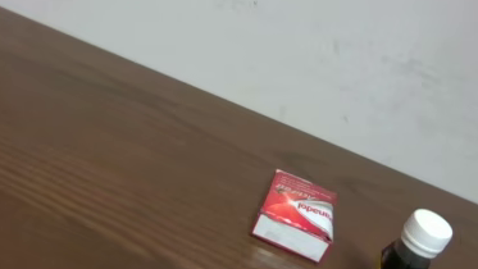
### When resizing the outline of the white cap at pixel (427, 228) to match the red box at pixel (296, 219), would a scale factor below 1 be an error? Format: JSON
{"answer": "yes"}

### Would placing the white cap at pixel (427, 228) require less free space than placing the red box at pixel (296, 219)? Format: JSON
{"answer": "yes"}

